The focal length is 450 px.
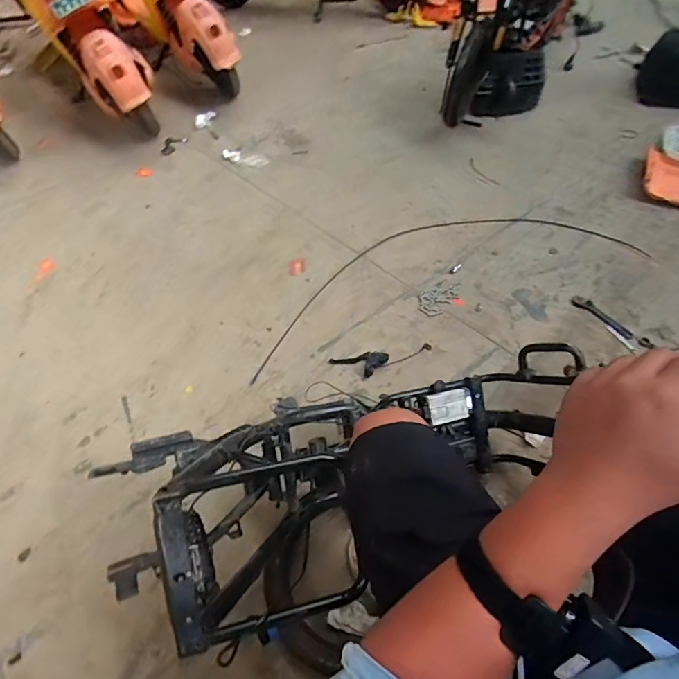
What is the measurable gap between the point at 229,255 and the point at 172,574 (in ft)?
3.808

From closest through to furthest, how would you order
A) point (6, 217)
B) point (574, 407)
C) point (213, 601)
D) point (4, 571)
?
point (574, 407)
point (213, 601)
point (4, 571)
point (6, 217)

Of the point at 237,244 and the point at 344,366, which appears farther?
the point at 237,244

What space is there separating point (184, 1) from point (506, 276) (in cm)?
174.3

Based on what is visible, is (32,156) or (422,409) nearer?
(422,409)

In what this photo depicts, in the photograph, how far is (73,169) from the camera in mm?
1788

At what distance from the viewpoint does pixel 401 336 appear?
1.344 m

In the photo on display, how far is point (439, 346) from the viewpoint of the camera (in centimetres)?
131.9

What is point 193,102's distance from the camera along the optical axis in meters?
2.250

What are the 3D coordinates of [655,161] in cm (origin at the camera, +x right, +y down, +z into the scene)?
(123.6, -69.5, 174.6)

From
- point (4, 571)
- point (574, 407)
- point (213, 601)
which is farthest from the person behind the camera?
point (4, 571)

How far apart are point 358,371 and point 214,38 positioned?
1.585 meters

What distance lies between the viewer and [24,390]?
4.192 feet

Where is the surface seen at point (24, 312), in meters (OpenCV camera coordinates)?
(-1.028, -0.087, 1.458)

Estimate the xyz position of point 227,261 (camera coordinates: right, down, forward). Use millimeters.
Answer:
(-389, -271, 1555)

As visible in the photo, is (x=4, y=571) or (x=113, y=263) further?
(x=113, y=263)

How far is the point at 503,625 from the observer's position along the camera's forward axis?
0.957ft

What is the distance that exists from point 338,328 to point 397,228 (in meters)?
0.508

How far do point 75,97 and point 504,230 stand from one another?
2236 mm

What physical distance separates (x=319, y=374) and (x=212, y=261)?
60.6cm

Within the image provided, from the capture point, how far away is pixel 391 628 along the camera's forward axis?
1.025ft

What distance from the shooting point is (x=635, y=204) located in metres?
1.667

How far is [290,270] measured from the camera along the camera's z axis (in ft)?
4.979
